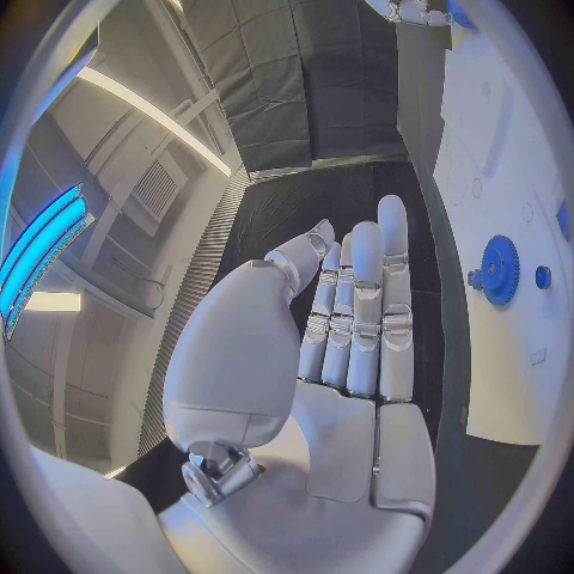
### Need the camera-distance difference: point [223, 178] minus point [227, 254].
Roughly 0.67 metres.

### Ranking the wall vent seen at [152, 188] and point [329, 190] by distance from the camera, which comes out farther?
The wall vent seen at [152, 188].

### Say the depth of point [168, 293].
Roughly 1.32 metres.

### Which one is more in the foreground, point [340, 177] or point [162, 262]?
Point [340, 177].

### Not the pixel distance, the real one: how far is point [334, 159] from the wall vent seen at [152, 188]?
Roughly 1.91 metres.

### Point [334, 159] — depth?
Roughly 1.12 metres.

